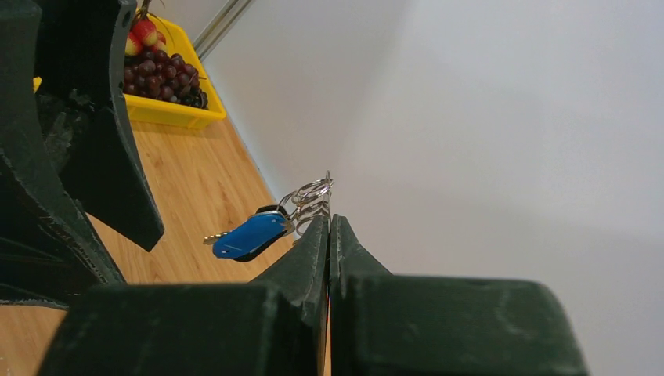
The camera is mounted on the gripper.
How far into the scene is the point at <637, 108>, counting from the camera in cm? Just the number.
Answer: 49.7
what is distance of the point at <467, 231> to the camera
(in cm) Just the number.
Answer: 61.5
Is the point at <467, 113> in excess of 42cm from the lens? Reply YES or NO.
Answer: YES
For the log: distance between the point at <514, 141> and the point at <31, 218> in cm? Just the number.
Answer: 62.8
how far away is the point at <467, 231> from the point at <204, 273>
(in cm) Just the number.
Answer: 46.1
I'd like the distance from the camera to the point at <204, 273>. (in cm) Just the number.
Answer: 51.7
Give me the depth of the point at <65, 124>. (in cm) Just the number.
Answer: 14.5
is the point at <31, 218> more distant from the lens than the point at <514, 141>
Reply YES or NO.
Answer: NO
